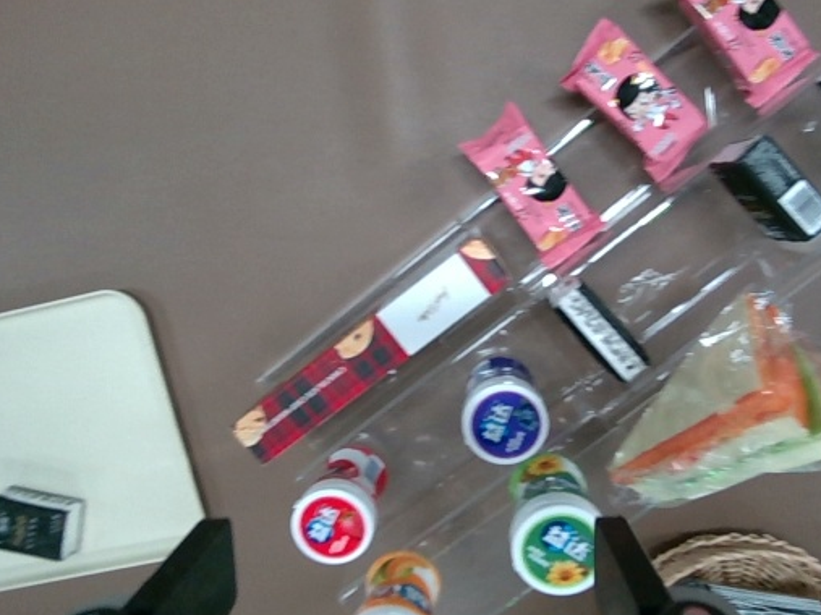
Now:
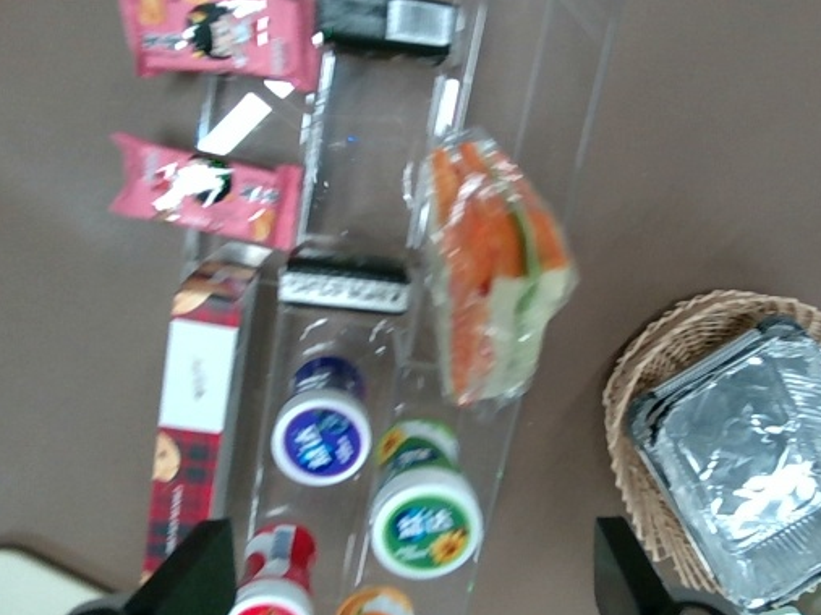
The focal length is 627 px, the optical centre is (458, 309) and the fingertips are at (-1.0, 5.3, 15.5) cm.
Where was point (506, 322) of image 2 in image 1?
[739, 450]
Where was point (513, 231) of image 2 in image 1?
[803, 394]
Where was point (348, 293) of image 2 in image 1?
[603, 338]
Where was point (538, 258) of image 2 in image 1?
out of view
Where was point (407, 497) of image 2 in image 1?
[573, 514]
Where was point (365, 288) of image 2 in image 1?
[616, 343]
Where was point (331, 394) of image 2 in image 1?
[539, 396]
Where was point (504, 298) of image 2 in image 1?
[768, 434]
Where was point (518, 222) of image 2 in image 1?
[810, 392]
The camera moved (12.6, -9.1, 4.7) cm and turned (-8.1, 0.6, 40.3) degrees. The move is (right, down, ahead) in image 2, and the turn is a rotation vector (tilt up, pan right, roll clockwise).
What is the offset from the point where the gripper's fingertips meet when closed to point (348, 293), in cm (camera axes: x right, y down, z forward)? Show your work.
Same point in image 1: (603, 338)
Lens distortion: small
With the camera's turn undone = (603, 338) rotated by (8.1, -0.6, -40.3) degrees = (553, 156)
Shift in x = 553 - 348 = 205 px
Pixels from centre = 553 - 458 = 95 px
Depth = (focal length * move right - pixels from centre * move ahead) / shift = (627 * 12.6 - 95 * 4.7) / 205 = (7900.2 - 446.5) / 205 = 7453.7 / 205 = 36.4 cm
Right of the camera = (x - centre x) * depth / focal length = (348 - 458) * 36.4 / 627 = -6.4 cm
Down from the camera = (y - centre y) * depth / focal length = (293 - 309) * 36.4 / 627 = -0.9 cm
Offset = (right, down, depth) - fingertips = (-6.4, -0.9, 36.4) - (-1.0, 5.3, 15.5) = (-5.4, -6.2, 20.9) cm
Is that point where the fingertips would close? no
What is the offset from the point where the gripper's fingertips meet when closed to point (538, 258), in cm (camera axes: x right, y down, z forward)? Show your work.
Same point in image 1: out of view, so can't triangulate
Depth: about 25.8 cm
Right of the camera = (x - centre x) * depth / focal length = (538 - 458) * 25.8 / 627 = 3.3 cm
Down from the camera = (y - centre y) * depth / focal length = (258 - 309) * 25.8 / 627 = -2.1 cm
Offset = (right, down, depth) - fingertips = (3.3, -2.1, 25.8) - (-1.0, 5.3, 15.5) = (4.3, -7.4, 10.3) cm
Is that point where the fingertips would close? no
